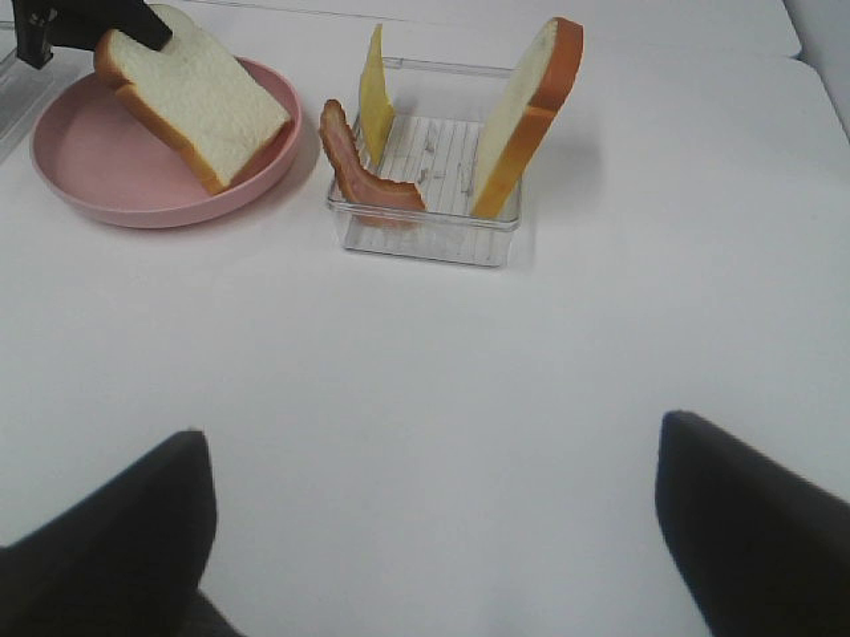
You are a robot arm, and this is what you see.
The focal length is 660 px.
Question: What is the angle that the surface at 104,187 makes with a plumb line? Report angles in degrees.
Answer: ~89 deg

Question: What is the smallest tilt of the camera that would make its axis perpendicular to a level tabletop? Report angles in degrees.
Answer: ~38 deg

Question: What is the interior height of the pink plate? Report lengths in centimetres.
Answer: ~2.5 centimeters

